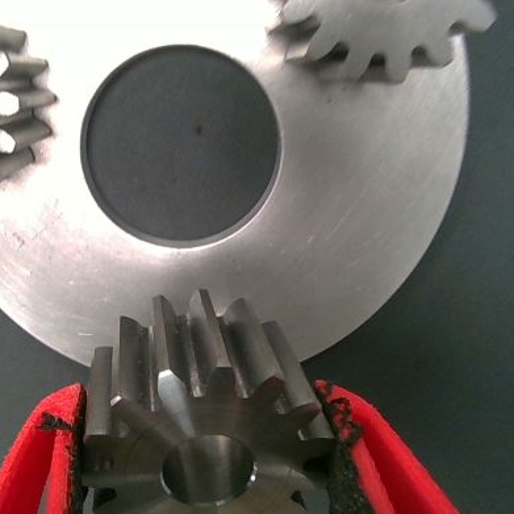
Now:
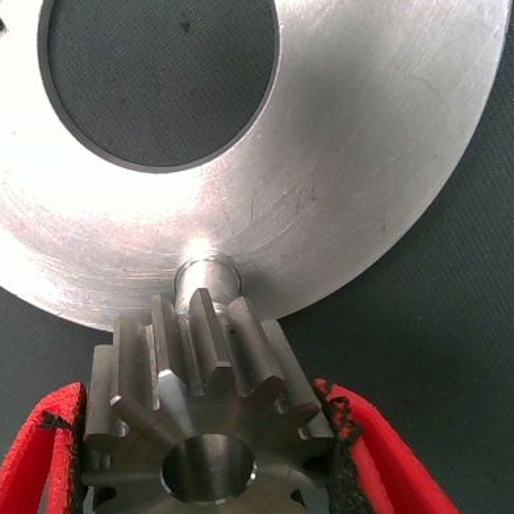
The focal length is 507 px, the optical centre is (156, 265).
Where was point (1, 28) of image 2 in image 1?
[51, 134]
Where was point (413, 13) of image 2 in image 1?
[390, 121]
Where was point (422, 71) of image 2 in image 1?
[400, 167]
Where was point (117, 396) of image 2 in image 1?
on the gripper
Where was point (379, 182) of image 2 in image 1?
[366, 254]
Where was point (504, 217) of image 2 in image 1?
[470, 281]
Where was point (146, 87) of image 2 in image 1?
[169, 174]
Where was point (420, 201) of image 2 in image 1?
[400, 270]
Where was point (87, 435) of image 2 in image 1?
on the gripper
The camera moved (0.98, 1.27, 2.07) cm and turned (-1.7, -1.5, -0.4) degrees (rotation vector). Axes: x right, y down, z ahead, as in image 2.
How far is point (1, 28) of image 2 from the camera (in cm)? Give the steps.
Match in image 1: (51, 134)
Lens distortion: small
With the camera's turn undone = (51, 134) rotated by (1.7, 1.5, 0.4) degrees = (65, 118)
Parallax in y = 118 - 28 = 90 px
Pixels from centre = 118 - 265 = -147 px
Depth = (focal length * move down - pixels from centre * move ahead) / parallax = (507 * 1.27 - (-147) * 2.07) / 90 = (643.89 - (-304.29)) / 90 = 948.18 / 90 = 10.5 cm
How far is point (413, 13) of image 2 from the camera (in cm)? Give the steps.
Match in image 1: (390, 121)
Lens distortion: small
With the camera's turn undone = (390, 121) rotated by (1.7, 1.5, 0.4) degrees = (410, 104)
Parallax in y = 104 - 13 = 91 px
Pixels from centre = 104 - 265 = -161 px
Depth = (focal length * move down - pixels from centre * move ahead) / parallax = (507 * 1.27 - (-161) * 2.07) / 91 = (643.89 - (-333.27)) / 91 = 977.16 / 91 = 10.7 cm
